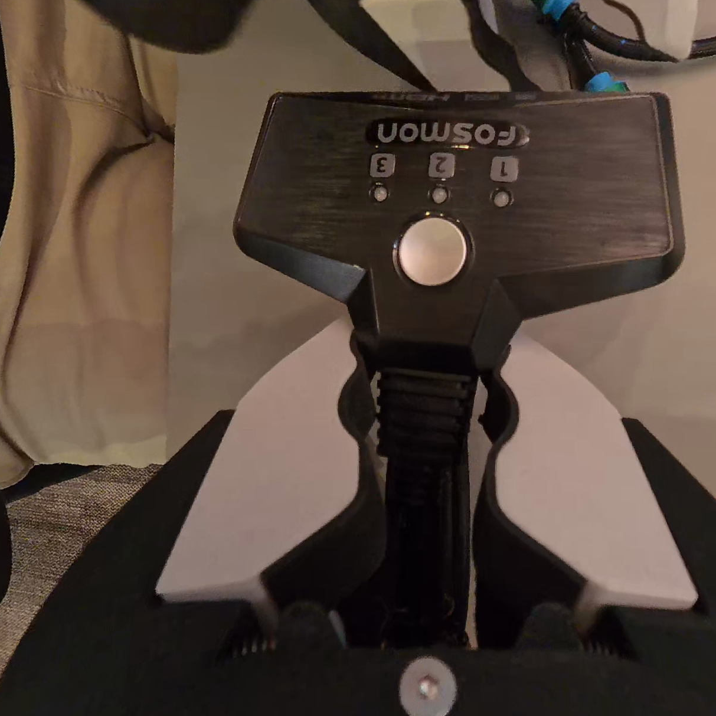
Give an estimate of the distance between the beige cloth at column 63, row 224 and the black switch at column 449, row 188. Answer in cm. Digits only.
28.4

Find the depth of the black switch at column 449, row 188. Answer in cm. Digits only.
10.0

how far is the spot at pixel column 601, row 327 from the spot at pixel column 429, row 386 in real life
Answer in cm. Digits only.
13.0

